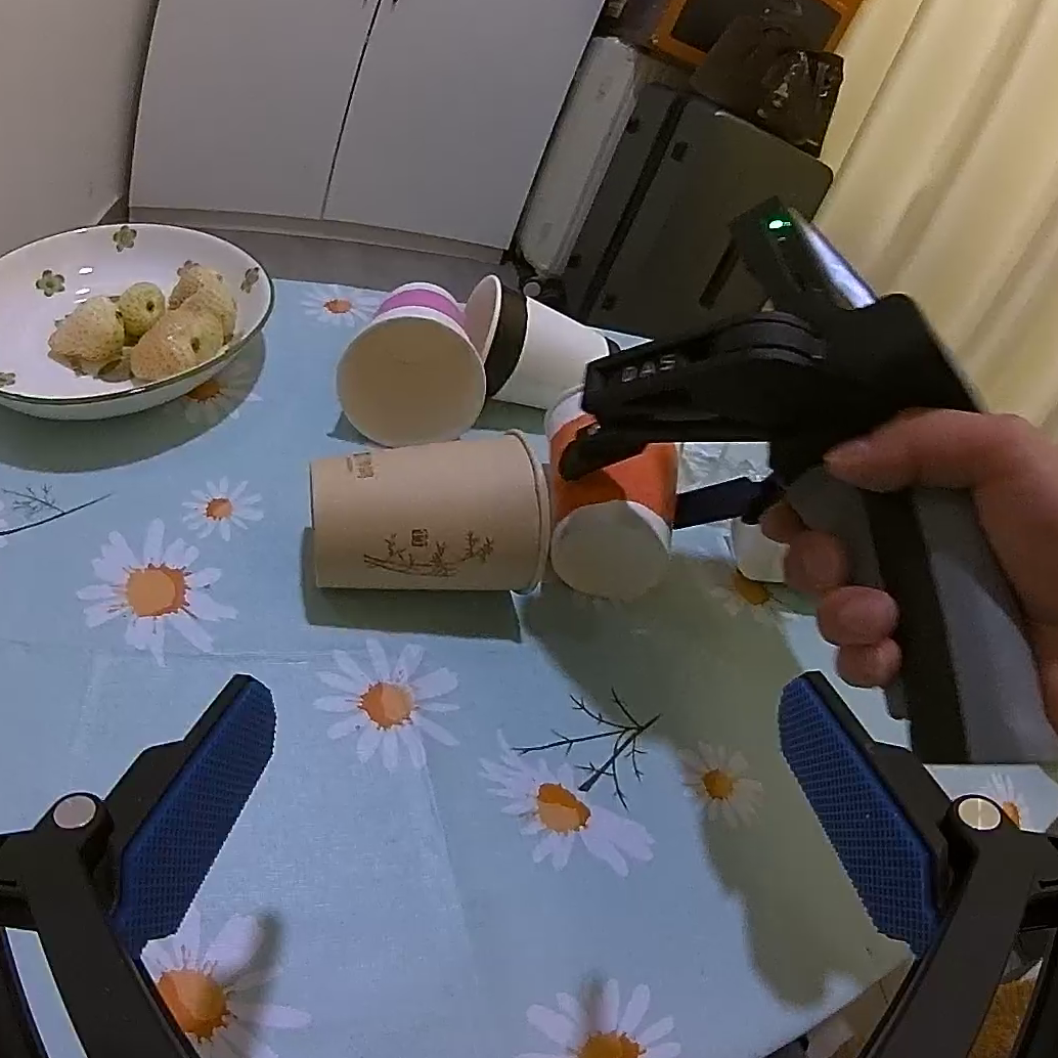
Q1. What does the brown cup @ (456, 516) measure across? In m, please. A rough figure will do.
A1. 0.06 m

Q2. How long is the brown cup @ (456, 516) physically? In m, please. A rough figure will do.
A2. 0.09 m

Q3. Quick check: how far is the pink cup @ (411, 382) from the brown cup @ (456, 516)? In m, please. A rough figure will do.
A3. 0.10 m

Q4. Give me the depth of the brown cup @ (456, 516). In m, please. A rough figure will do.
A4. 0.23 m

